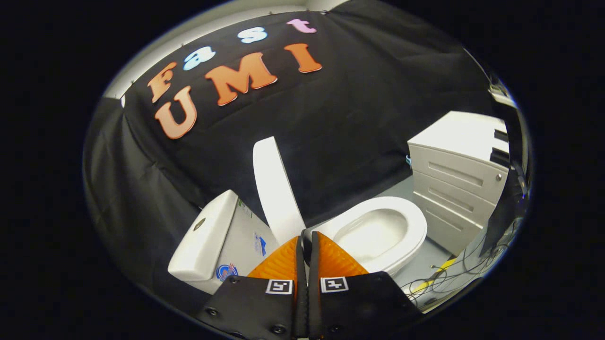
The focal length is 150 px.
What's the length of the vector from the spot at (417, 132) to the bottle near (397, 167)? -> can't see any bottle
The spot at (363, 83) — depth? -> ~0.850 m
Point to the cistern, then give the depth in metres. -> (212, 236), 0.236 m
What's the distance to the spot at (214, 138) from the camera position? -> ~0.783 m
